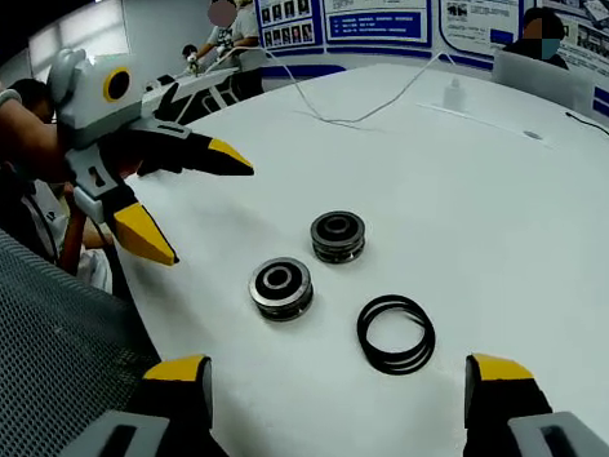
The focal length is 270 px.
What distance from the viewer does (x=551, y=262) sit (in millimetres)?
160

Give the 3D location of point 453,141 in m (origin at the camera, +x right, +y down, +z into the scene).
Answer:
(0.217, -0.131, 0.347)

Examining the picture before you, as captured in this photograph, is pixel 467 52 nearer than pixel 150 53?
Yes

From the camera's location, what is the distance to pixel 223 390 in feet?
0.46

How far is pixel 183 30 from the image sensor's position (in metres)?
3.02

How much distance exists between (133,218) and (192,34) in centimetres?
449.1

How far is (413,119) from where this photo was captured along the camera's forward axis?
0.43 meters

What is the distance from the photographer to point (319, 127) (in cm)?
43.8

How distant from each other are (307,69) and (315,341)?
3226mm

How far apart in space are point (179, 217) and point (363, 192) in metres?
0.20

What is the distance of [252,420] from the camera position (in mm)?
124

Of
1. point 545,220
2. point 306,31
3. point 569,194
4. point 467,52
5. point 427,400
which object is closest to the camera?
point 427,400

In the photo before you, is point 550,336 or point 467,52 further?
point 467,52

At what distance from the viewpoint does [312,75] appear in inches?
109.60

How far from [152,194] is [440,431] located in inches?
16.25

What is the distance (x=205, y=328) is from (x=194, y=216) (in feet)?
0.48

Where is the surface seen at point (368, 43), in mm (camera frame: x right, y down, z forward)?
(541, -1740, 2080)

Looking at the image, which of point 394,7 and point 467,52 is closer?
point 467,52

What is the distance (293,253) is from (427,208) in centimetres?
13.2

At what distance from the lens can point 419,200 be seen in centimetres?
25.0

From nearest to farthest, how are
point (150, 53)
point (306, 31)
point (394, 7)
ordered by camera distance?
point (394, 7), point (306, 31), point (150, 53)

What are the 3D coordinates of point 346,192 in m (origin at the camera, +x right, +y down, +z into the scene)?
(0.043, -0.036, 0.276)

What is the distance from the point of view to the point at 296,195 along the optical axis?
0.936ft
